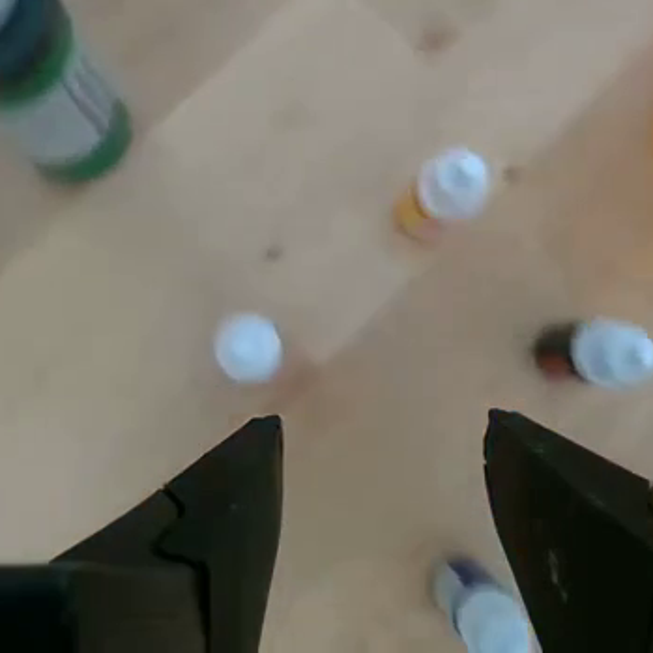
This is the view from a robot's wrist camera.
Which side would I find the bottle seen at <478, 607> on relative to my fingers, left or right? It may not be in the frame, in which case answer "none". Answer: right
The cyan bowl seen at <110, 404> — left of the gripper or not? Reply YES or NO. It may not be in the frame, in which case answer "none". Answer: none
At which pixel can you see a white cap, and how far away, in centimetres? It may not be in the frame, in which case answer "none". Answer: <247, 347>, 18.2 centimetres
